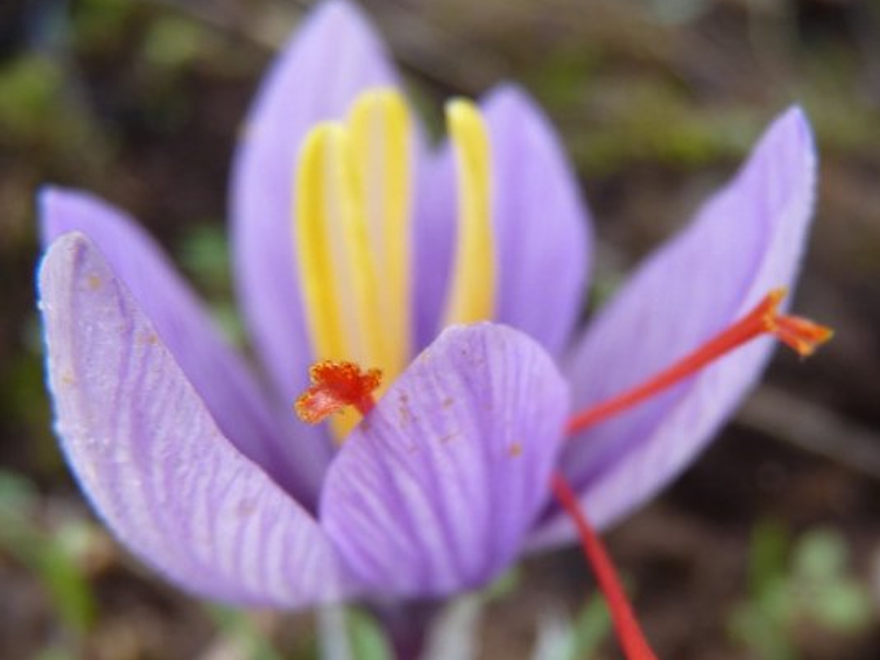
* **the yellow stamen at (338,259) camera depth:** 14.2 cm
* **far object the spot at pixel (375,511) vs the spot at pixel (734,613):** the spot at pixel (734,613)
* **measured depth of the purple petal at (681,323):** 14.3 cm
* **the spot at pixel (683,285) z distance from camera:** 14.3 cm
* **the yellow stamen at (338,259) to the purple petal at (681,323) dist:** 2.3 cm
